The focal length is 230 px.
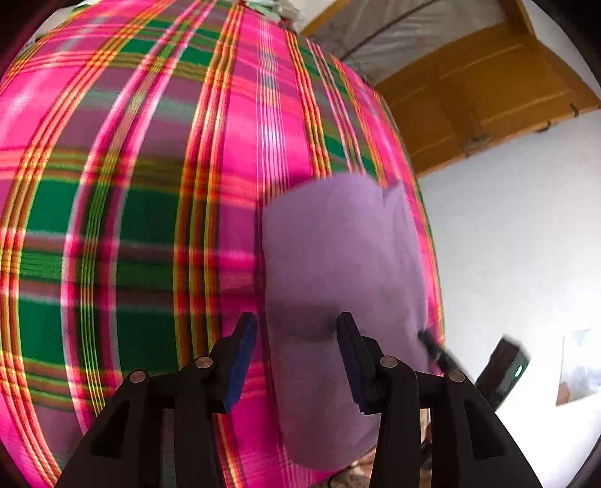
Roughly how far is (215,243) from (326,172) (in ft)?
0.490

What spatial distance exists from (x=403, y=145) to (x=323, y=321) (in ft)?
1.680

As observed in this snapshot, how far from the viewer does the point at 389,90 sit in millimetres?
1305

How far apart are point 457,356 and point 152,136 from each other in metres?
1.425

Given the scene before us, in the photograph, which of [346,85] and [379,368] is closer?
[379,368]

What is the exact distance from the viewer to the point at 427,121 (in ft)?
3.404

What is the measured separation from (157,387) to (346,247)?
0.422 ft

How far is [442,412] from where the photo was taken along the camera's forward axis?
5.3cm

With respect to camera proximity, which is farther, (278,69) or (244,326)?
(278,69)

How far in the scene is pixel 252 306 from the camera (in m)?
0.151

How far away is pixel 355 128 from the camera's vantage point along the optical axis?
317mm

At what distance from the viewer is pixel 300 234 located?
0.476ft

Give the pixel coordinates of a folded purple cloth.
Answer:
[338, 285]

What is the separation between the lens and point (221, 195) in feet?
0.504

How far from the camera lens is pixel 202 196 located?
0.473ft

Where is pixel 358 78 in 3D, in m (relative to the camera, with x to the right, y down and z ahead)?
(0.149, -0.455, 0.443)

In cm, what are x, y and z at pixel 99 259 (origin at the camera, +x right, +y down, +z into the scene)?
(-11.2, 0.0, 9.5)

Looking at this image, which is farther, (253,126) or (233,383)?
(253,126)
